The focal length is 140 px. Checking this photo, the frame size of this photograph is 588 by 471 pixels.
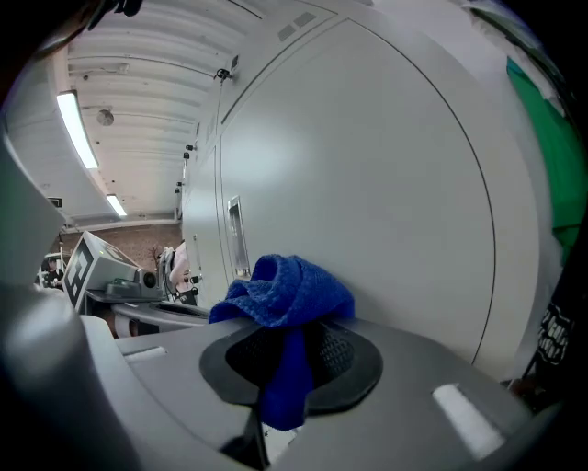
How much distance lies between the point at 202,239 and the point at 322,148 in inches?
13.29

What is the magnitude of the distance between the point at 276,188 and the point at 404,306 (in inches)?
5.00

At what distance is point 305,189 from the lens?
0.323 ft

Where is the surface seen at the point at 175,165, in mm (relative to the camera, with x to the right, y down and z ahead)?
(-2112, -1289, 1876)

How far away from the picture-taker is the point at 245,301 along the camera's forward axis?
7.8 centimetres

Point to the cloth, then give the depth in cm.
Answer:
(285, 294), 7.2 cm

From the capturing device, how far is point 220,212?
213 mm

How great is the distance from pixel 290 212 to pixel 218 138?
0.252 m

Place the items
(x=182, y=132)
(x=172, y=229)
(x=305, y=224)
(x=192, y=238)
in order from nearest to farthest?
(x=305, y=224)
(x=192, y=238)
(x=182, y=132)
(x=172, y=229)

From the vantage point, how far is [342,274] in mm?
85

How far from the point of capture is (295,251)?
0.110 meters

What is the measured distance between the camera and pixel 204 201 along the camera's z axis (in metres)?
0.279

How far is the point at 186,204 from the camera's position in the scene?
480mm

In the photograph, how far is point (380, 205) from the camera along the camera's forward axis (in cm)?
6.6

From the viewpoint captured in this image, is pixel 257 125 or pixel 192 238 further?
pixel 192 238

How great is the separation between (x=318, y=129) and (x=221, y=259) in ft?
0.760

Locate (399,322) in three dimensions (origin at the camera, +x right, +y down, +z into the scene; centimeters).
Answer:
(6.1, 4.9, 6.1)

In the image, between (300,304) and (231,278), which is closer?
(300,304)
